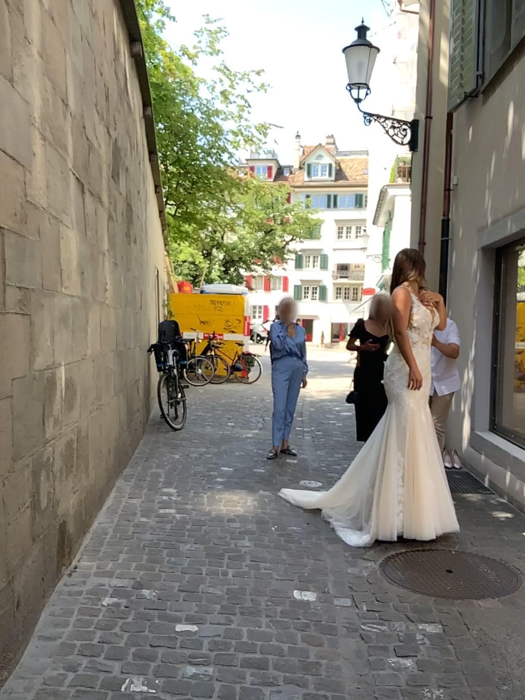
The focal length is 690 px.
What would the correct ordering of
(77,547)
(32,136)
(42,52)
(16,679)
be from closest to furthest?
(16,679)
(32,136)
(42,52)
(77,547)

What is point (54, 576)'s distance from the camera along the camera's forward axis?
3.24m

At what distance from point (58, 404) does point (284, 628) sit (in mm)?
1469

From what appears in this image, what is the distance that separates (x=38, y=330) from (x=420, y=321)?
89.0 inches

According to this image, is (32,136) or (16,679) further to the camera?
(32,136)

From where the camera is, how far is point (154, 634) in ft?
9.21

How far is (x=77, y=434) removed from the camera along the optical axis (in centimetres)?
382

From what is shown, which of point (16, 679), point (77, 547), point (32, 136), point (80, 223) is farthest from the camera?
point (80, 223)

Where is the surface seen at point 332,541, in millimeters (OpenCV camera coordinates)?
(424, 1149, 4194)

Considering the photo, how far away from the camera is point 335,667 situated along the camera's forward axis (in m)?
2.66

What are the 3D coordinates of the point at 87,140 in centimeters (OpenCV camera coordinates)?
(-108, -129, 425)

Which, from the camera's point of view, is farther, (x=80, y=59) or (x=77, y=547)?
(x=80, y=59)

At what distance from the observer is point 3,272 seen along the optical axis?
248cm

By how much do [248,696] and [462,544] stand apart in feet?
6.91

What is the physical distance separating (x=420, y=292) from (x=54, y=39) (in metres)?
2.43

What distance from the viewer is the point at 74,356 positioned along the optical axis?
12.3 ft

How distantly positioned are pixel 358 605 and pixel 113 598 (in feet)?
3.68

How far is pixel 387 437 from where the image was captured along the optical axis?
441cm

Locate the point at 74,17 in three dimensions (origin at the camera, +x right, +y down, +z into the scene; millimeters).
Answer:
(-1068, -1889, 3921)

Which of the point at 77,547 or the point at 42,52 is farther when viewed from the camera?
the point at 77,547

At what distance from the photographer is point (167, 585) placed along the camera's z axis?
10.9 feet

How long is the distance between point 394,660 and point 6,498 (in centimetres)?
160

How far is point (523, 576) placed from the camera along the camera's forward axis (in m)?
3.60
